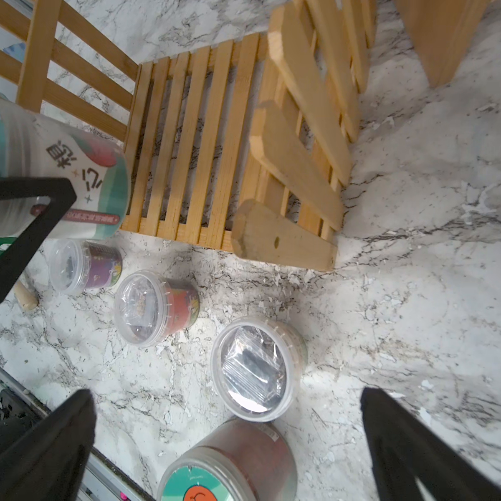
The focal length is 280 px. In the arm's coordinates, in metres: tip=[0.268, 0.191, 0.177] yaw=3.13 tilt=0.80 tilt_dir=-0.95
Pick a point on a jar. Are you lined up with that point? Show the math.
Jar: pixel (49, 168)
Spot straight below the gripper: (326, 340)
Offset right in the picture ≈ -0.131 m
Offset up in the picture ≈ 0.108 m
Picture right, in the arm's axes = (cos(yaw), sin(yaw)) = (cos(3.13), sin(3.13)) = (-1.000, 0.012)
Picture up, in the arm's axes = (-sin(yaw), cos(yaw)) = (-0.012, -1.000)
Move = offset right × picture right + offset up × picture up = -0.131 × (-1.000, 0.012) + 0.108 × (-0.012, -1.000) = (0.130, -0.110) m
Goal = tip + move = (0.268, 0.191) + (0.130, -0.110) = (0.398, 0.081) m
Length of the move = √(0.130² + (-0.110)²) = 0.170 m
Lined up (within 0.02 m)? 0.170 ≥ 0.02, so no
